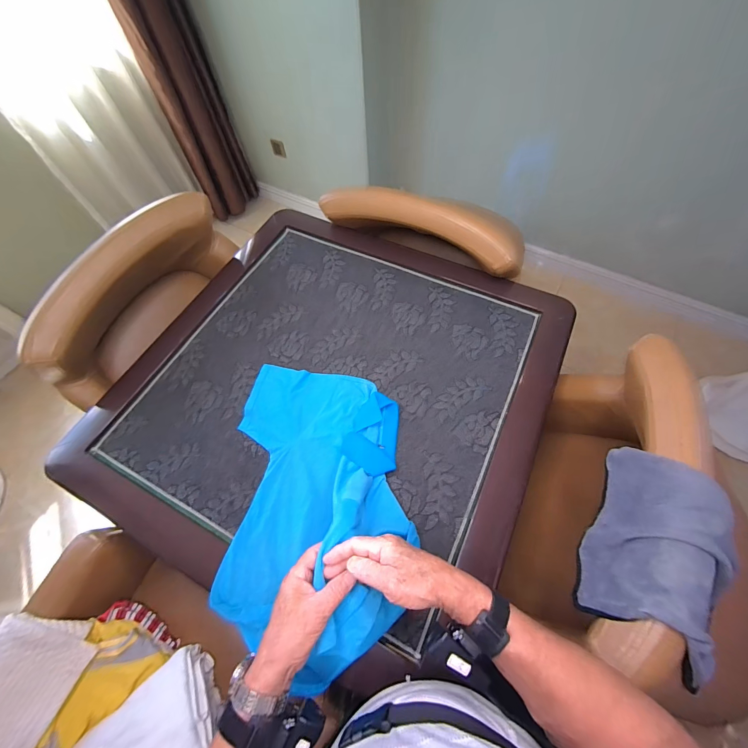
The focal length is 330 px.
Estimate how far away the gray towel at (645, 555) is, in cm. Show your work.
Endpoints: (726, 493), (684, 685)
Actual size ≈ 27.4 cm
Size in the image = sqrt((726 - 684)^2 + (685 - 493)^2) = 197 px
Depth = focal length * actual size / size in the image = 330 * 27.4 / 197 = 45.9 cm
